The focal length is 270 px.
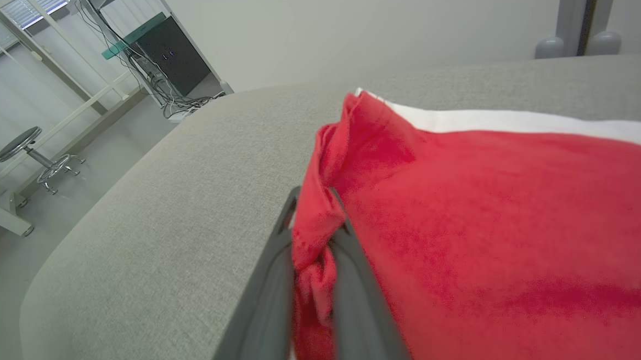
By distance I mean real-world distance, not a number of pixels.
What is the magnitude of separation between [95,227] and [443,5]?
65.5 cm

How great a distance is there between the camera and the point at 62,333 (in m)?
0.24

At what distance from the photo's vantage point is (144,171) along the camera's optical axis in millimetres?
410

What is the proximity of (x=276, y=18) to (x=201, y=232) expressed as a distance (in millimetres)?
637

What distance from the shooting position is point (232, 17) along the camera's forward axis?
0.76 meters

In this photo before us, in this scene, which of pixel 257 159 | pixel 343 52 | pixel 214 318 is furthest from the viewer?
pixel 343 52

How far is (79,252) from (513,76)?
1.693ft

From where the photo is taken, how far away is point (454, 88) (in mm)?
250

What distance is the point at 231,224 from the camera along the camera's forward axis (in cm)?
23.3

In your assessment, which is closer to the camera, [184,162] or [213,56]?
[184,162]

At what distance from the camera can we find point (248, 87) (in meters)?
0.98

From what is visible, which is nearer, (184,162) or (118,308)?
(118,308)

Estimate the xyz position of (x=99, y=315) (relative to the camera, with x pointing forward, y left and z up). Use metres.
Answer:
(0.235, 0.202, -0.124)

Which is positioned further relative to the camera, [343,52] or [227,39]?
[227,39]

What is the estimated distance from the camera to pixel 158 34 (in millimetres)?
1794

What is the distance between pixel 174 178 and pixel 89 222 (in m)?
0.16

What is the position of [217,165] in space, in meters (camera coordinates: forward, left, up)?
(0.318, 0.124, 0.017)

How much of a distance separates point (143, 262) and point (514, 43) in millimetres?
635

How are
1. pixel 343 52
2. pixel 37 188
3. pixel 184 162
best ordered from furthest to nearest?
pixel 37 188 > pixel 343 52 > pixel 184 162

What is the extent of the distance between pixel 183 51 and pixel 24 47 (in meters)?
1.29

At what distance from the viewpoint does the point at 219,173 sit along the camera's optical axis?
30.2cm

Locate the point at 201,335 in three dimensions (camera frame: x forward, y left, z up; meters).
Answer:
(0.175, 0.079, -0.104)

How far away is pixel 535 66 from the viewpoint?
0.23 metres
